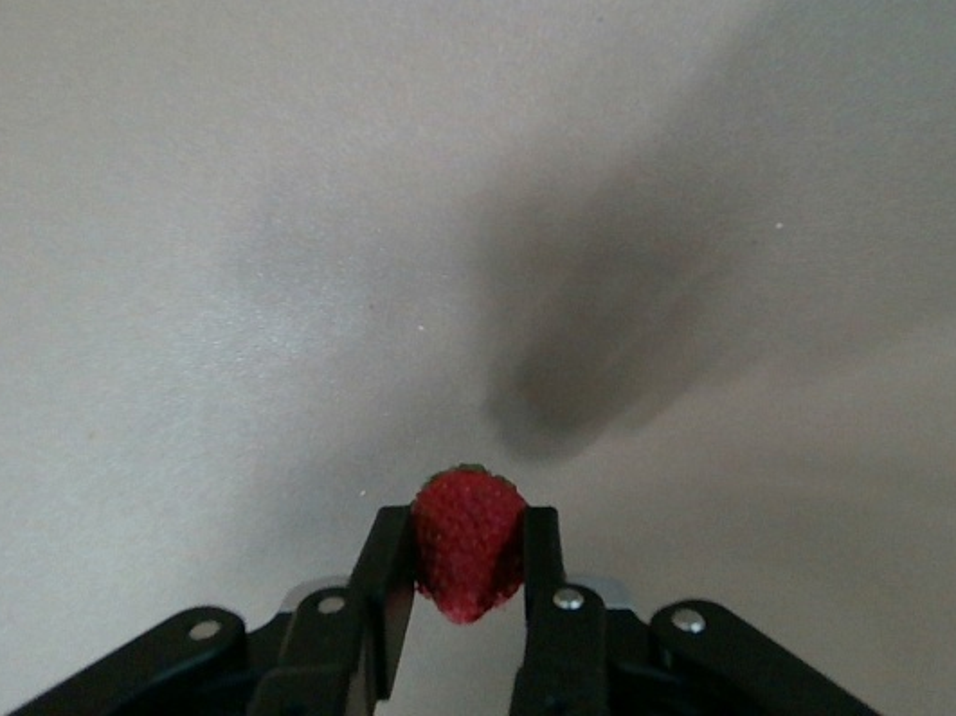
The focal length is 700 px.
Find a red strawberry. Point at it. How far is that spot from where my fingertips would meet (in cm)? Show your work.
Where the fingertips would meet: at (468, 540), depth: about 16.4 cm
Red strawberry: at (467, 513), depth: about 15.4 cm
Forward = object depth - fingertip depth = 15.4 - 16.4 = -1.0 cm
Right of the fingertips: about 0.0 cm
Down from the fingertips: about -0.9 cm
Distance = sqrt(forward^2 + right^2 + down^2) = sqrt((-1.0)^2 + 0.0^2 + (-0.9)^2) = 1.3 cm
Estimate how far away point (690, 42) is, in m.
0.16
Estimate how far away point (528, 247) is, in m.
0.18
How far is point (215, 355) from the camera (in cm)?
19.4
